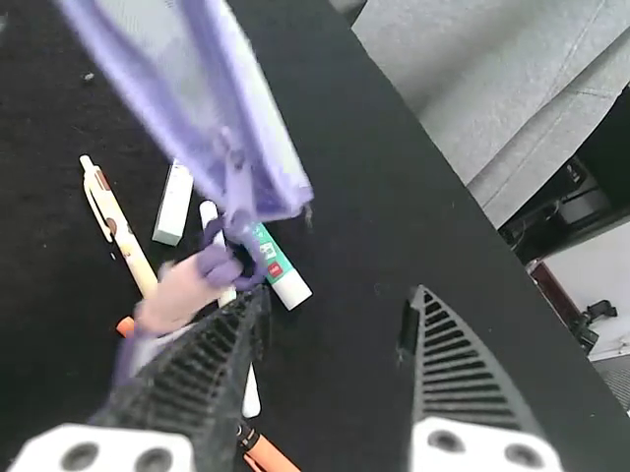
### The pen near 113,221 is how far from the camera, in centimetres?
27.3 cm

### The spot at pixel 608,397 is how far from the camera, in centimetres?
43.4 cm

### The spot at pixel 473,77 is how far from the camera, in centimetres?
51.9 cm

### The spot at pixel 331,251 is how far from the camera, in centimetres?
35.2 cm

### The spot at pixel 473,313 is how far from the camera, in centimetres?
39.8 cm

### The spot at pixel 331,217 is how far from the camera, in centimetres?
36.9 cm

